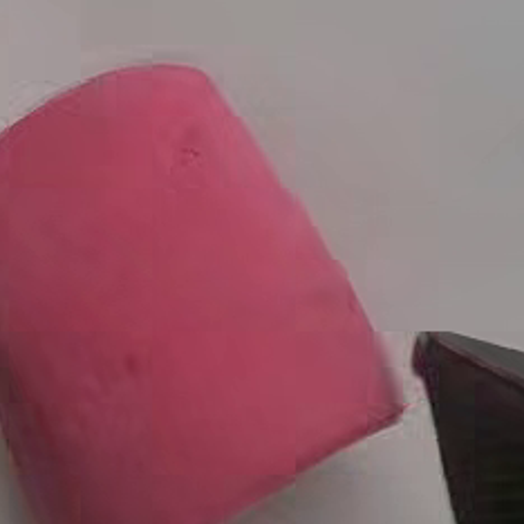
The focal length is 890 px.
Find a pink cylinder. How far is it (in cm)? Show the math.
Pixel: (157, 319)
Edges: (24, 116), (252, 504)
Apparent span = √((252 - 24)² + (504 - 116)²) = 450 px
True span ≈ 4.8 cm
Distance = focal length × true span / apparent span = 890 × 4.8 / 450 = 9.5 cm
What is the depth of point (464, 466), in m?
0.093
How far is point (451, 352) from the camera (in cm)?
9.7
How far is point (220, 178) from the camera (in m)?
0.099
